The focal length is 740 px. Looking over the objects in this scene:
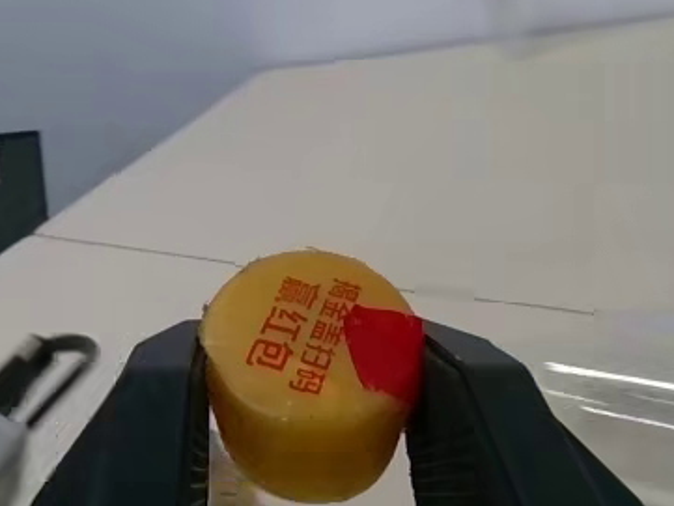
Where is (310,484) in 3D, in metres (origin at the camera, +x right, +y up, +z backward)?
(-0.003, -0.028, -0.088)

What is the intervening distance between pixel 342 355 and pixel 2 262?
28.18 inches

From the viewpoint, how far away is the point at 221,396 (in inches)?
3.37

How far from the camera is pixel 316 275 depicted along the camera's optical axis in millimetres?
96

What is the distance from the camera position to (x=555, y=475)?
0.221ft

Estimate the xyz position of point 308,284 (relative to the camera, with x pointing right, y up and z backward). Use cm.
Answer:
(-0.4, -0.4, -9.5)

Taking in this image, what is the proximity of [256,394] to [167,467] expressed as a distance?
2.1cm

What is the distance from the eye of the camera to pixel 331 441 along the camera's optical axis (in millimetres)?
83

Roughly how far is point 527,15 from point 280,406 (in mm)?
693

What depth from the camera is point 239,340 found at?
0.088 meters

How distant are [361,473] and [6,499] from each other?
0.367 feet

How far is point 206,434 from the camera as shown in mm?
82

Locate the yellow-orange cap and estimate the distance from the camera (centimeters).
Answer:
(305,372), 8.6 centimeters

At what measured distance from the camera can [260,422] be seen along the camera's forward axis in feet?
0.272

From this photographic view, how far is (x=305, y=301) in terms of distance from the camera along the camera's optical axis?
0.304 feet
